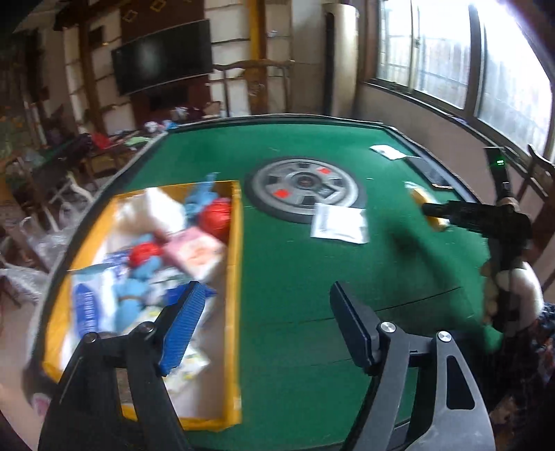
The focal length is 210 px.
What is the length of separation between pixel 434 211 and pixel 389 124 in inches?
67.89

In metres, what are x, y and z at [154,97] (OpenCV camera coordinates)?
(-1.342, -1.559, 1.936)

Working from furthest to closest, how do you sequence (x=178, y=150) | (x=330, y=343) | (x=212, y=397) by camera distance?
1. (x=178, y=150)
2. (x=330, y=343)
3. (x=212, y=397)

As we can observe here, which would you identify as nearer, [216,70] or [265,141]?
[265,141]

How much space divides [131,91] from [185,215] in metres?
2.642

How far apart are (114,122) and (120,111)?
0.205m

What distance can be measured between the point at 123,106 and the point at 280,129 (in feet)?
8.528

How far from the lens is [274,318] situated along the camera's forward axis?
20.8cm

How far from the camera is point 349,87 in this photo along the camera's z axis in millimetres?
1675

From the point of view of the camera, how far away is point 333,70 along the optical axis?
61.07 inches

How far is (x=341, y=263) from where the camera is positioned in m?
0.254

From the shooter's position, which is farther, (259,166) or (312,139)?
(312,139)

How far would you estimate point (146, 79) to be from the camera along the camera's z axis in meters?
1.699

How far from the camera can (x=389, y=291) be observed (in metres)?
0.219

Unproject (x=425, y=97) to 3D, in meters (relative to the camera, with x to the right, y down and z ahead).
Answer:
(1.163, -0.961, 1.024)

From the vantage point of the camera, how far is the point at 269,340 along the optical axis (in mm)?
190

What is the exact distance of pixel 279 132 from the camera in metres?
0.598

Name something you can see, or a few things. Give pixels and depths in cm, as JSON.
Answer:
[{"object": "white packet", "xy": [338, 226], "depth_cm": 30.2}, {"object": "yellow strip", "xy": [418, 200], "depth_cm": 26.5}, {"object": "yellow box", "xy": [236, 243], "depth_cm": 24.8}, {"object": "green table", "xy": [312, 278], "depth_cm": 24.1}, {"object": "round grey hub", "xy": [305, 189], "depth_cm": 36.9}]
